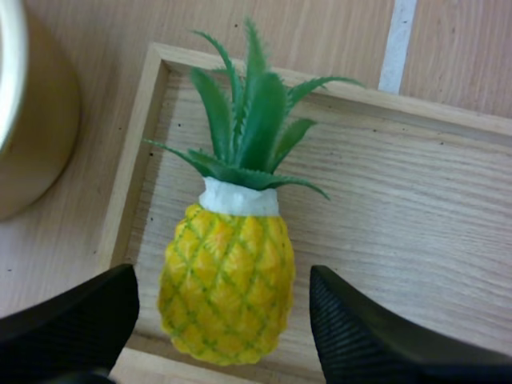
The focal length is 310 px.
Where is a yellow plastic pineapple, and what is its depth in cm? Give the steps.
Location: (228, 280)
Opposite edges: (180, 350), (272, 72)
Apparent span = √((272 − 180)² + (350 − 72)²) = 293 px
Real span ≈ 10.4 cm
Distance from the camera = focal length × real span / apparent span = 310 × 10.4 / 293 = 11.0 cm
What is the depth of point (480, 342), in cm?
15.8
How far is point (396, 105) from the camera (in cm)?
15.1
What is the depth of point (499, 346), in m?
0.157
